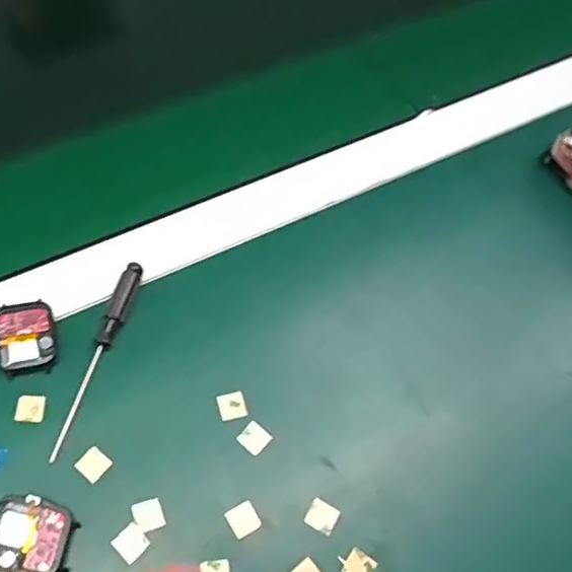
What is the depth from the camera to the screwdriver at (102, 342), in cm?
38.6
